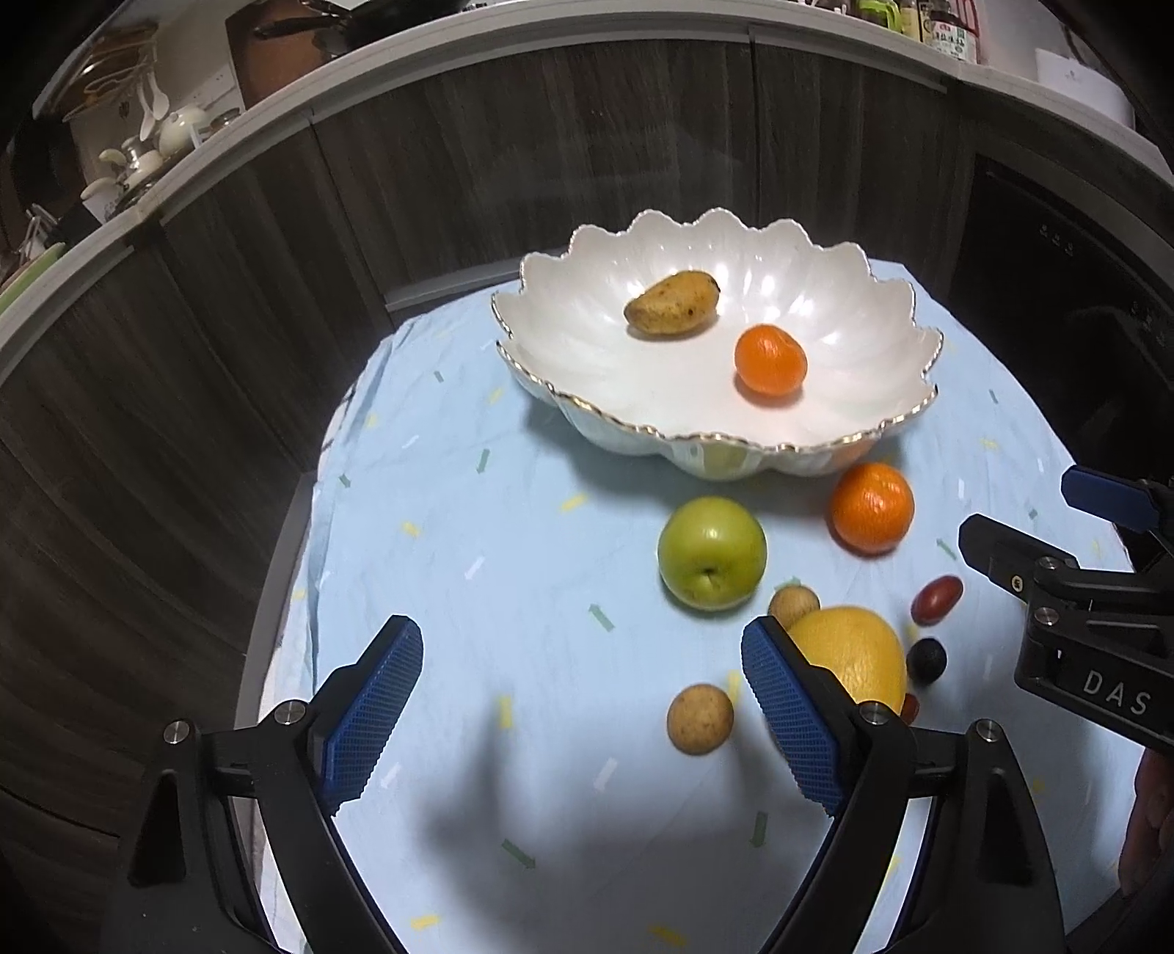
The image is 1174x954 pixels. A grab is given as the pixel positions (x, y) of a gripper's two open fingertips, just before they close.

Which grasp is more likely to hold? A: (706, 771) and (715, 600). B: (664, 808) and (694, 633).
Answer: B

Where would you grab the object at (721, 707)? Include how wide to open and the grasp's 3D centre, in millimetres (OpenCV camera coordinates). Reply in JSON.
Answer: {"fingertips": [[651, 687], [745, 755]], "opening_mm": 49, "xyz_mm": [46, 88, 159]}

